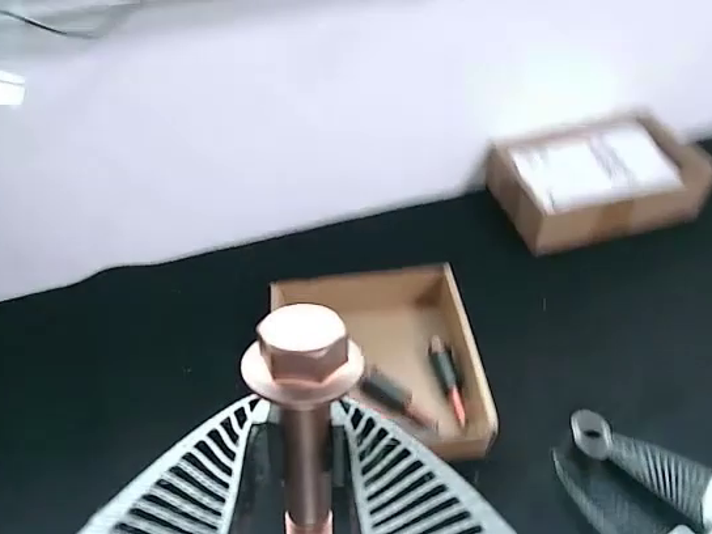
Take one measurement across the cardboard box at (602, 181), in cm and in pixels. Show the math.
Actual size ≈ 13.2 cm
Endpoints: (589, 123), (615, 237)
Size in pixels = sqrt((615 - 589)^2 + (237 - 123)^2) = 117 px
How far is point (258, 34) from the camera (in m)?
0.453
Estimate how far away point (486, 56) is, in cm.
54.1
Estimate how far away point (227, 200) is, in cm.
54.9
